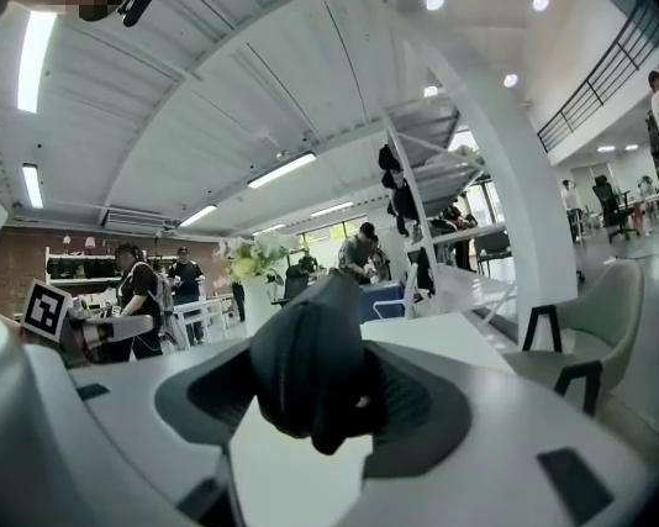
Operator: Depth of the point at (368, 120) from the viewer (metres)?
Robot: Somewhere near 2.277 m.
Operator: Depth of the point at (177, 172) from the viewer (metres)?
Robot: Somewhere near 2.217 m.
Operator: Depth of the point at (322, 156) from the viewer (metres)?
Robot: Somewhere near 2.805 m.
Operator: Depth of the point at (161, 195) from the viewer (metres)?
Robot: Somewhere near 2.603 m.
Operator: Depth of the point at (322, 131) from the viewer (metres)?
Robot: Somewhere near 2.352 m.
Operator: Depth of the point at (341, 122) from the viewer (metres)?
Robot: Somewhere near 2.244 m.
